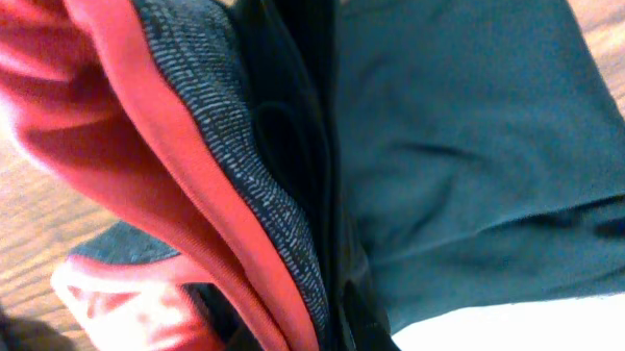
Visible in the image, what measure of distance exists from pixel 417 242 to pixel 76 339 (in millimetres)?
265

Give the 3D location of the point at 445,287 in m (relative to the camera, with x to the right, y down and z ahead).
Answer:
(0.075, 0.063, 0.190)

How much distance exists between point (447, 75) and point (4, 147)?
311mm

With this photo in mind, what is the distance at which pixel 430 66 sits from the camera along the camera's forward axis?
184 millimetres

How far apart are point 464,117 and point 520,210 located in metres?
0.058

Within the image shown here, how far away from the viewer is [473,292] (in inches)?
7.39

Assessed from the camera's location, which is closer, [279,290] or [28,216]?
[279,290]

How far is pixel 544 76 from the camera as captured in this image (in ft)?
0.574

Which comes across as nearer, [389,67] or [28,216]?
[389,67]

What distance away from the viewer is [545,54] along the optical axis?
0.174 metres

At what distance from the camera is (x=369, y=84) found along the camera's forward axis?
192mm

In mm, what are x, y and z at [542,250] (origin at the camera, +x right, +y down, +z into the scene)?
(123, 40, 180)

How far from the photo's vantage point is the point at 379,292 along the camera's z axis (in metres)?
0.195

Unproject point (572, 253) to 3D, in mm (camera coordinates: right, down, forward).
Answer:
(137, 41, 178)

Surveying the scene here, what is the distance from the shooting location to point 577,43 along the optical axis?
17.3cm

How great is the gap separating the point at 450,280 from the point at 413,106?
0.099 m

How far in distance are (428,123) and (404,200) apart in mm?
44

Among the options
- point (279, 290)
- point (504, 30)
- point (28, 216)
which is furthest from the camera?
point (28, 216)

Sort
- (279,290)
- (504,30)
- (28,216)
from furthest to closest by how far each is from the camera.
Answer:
(28,216) > (504,30) > (279,290)

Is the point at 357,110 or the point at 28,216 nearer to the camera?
the point at 357,110

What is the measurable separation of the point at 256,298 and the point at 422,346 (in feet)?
0.565

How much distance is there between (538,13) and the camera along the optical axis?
0.569 ft

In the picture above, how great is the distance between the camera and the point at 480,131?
181 mm
